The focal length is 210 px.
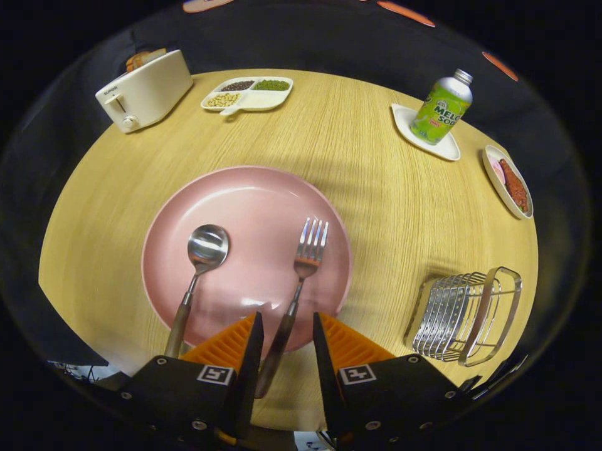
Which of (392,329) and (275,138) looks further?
(275,138)

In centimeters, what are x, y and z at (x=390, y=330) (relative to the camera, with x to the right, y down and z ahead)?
(10.2, 13.2, 18.5)

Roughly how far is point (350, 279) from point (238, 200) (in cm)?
15.2

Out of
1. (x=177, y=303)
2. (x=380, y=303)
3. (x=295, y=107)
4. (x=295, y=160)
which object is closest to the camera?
(x=177, y=303)

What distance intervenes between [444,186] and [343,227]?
212mm

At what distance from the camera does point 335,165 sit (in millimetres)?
265

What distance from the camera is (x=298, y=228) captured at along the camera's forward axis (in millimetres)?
216

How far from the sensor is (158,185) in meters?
0.24

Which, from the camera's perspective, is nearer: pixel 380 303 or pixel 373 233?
pixel 380 303

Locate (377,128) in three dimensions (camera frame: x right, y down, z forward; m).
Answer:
(0.135, -0.195, 0.305)

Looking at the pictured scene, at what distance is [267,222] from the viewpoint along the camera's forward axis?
218 millimetres

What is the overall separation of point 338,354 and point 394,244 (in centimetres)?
17.3

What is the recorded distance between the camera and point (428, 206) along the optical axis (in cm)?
24.6

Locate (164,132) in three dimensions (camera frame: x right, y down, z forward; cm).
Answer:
(-24.8, -20.4, 28.1)

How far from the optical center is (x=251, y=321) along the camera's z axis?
0.13 m

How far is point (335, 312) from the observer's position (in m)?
0.16

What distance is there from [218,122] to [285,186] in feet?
0.69

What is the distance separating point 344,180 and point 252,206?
4.81 inches

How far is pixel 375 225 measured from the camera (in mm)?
232

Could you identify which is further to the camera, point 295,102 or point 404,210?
point 295,102

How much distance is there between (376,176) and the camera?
0.26 meters

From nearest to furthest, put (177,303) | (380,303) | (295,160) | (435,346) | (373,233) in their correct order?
(435,346) → (177,303) → (380,303) → (373,233) → (295,160)

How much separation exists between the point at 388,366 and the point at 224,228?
0.20 meters
